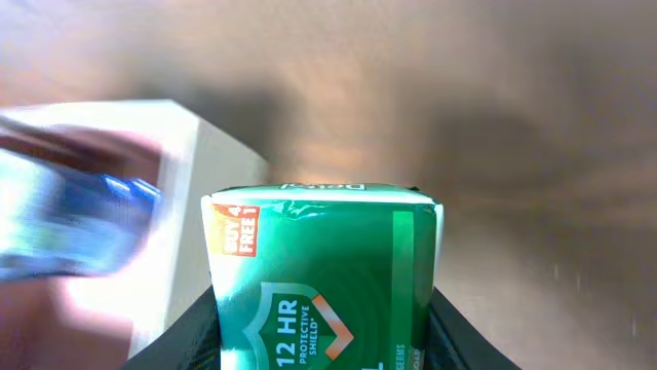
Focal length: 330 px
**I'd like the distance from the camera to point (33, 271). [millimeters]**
209

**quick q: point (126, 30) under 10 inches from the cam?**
No.

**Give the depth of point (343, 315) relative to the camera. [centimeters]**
6.6

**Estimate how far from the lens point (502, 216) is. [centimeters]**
21.2

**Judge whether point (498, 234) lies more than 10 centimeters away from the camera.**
Yes.

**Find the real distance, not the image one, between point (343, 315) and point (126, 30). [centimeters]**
41.8

